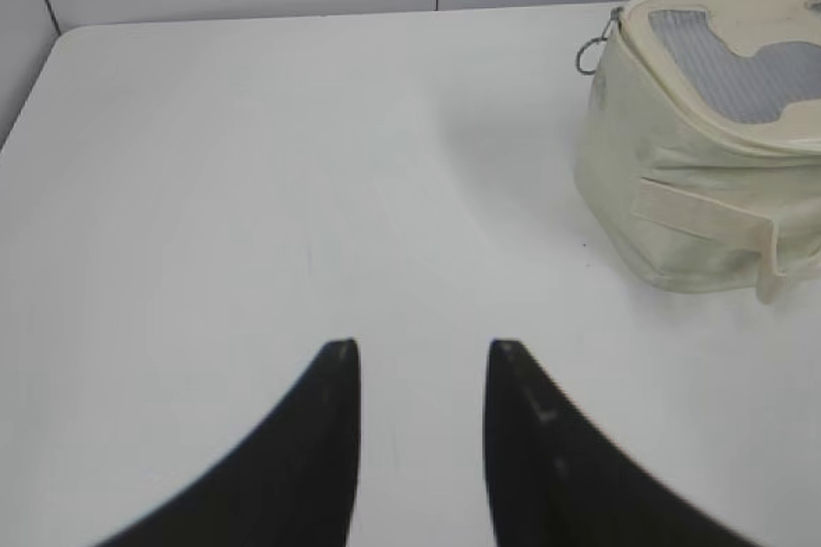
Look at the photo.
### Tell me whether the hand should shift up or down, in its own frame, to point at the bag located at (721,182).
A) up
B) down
B)

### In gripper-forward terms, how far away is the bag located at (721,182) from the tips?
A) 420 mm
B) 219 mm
B)

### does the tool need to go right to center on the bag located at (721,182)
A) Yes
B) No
A)

